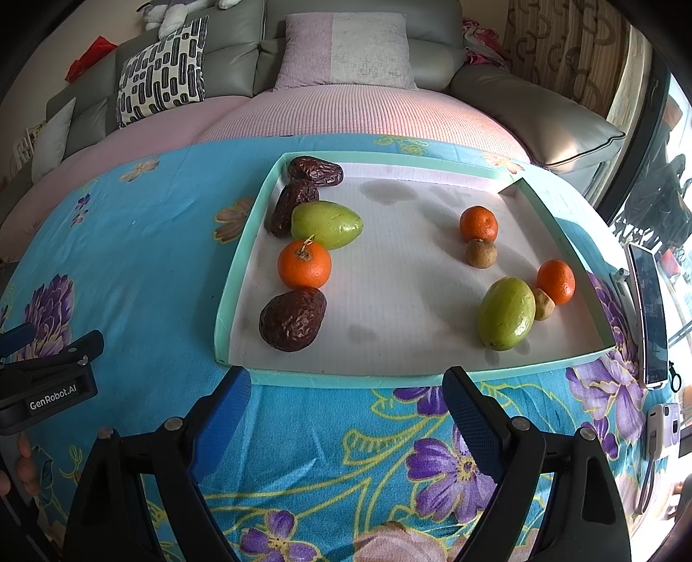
The big dark wrinkled fruit @ x=292, y=319: which way does the shallow teal-rimmed tray @ x=402, y=291 have to move to get there, right or left?
A. left
B. right
A
Is the big dark wrinkled fruit @ x=292, y=319 thinner than 50 mm in width?
A. Yes
B. No
A
If the robot picked up the shallow teal-rimmed tray @ x=402, y=291, would it need to carry it left or right to reach the green fruit @ x=508, y=305?
A. left
B. right
B
